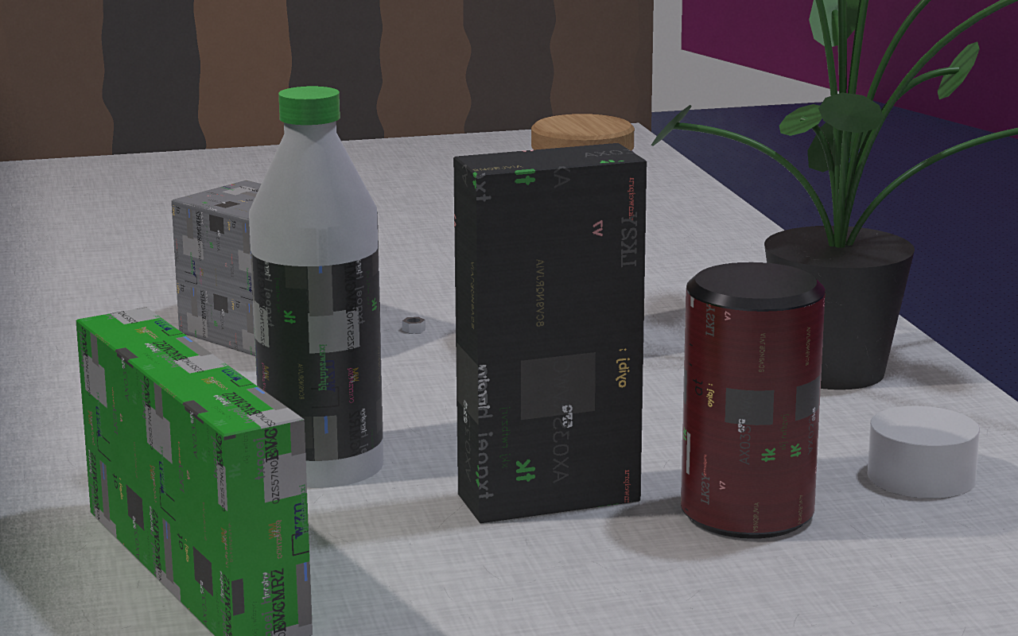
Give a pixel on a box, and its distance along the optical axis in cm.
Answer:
(549,329), 97.2 cm

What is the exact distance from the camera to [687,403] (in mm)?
975

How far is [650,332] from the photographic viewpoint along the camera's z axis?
4.153ft

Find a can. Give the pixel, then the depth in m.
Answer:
(751, 398), 0.949 m

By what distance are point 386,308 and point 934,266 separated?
129.34 inches

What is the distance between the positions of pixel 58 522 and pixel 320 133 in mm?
232

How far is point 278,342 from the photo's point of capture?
101.6 cm

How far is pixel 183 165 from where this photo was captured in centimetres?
167.3

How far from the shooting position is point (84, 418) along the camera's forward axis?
38.92 inches

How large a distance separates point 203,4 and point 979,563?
95.8 centimetres

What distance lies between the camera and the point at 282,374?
1020mm

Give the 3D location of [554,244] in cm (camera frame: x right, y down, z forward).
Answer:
(2.2, -3.5, 96.0)

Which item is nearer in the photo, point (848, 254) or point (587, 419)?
point (587, 419)

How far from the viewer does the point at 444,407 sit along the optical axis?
1.144 meters

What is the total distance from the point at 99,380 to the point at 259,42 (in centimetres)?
79.6

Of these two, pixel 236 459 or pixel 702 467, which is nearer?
pixel 236 459

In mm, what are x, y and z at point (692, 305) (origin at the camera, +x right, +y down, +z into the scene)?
(87, -6, 957)

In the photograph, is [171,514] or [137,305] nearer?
[171,514]

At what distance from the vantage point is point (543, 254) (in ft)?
3.148
